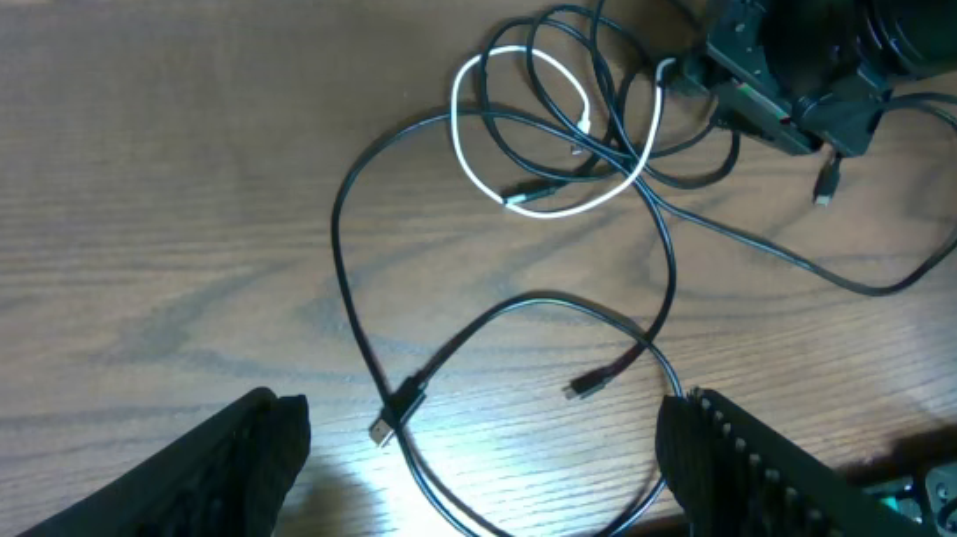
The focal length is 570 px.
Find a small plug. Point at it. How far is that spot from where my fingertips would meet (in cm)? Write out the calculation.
Where the fingertips would meet: at (479, 424), depth ≈ 9.5 cm
Small plug: at (408, 397), depth ≈ 34.7 cm
Forward = object depth − fingertip depth = 34.7 − 9.5 = 25.2 cm
Right of the fingertips ≈ -4.6 cm
Down from the fingertips ≈ 7.3 cm
Total distance = √(forward² + right² + down²) = √(25.2² + (-4.6)² + 7.3²) = 26.6 cm
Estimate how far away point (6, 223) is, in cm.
32.5
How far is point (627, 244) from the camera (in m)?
0.390
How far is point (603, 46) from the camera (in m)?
0.412
